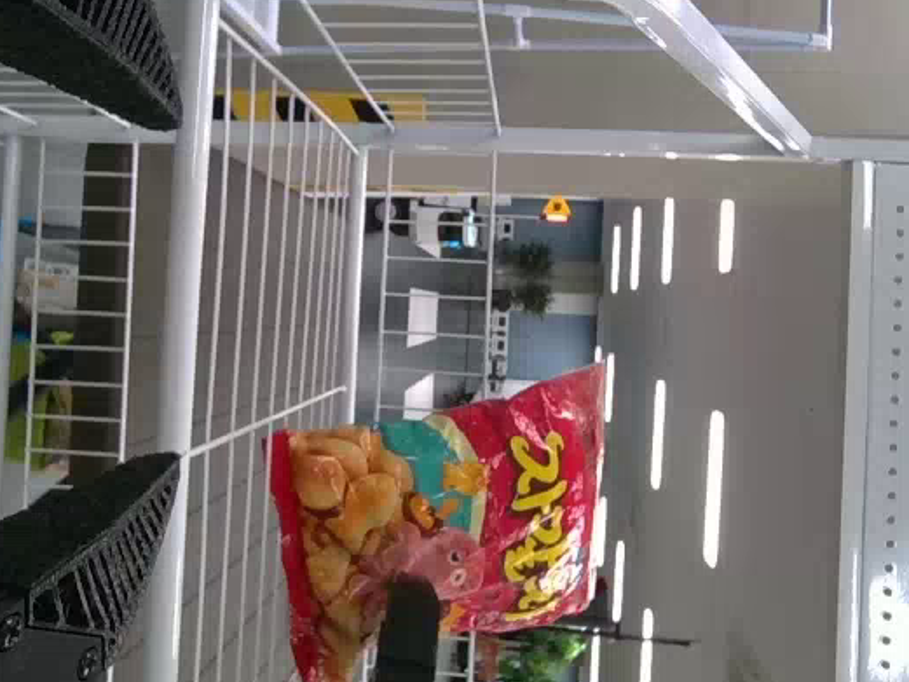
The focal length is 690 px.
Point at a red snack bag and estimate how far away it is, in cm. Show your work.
Position in the image: (471, 497)
Edge pixels: (286, 575), (593, 510)
Size in the image = sqrt((593 - 286)^2 + (575 - 510)^2) = 314 px
Actual size: about 19.6 cm
Depth = focal length * actual size / size in the image = 690 * 19.6 / 314 = 43.1 cm
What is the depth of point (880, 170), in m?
0.46
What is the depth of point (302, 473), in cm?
36.3
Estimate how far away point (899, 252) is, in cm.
45.9
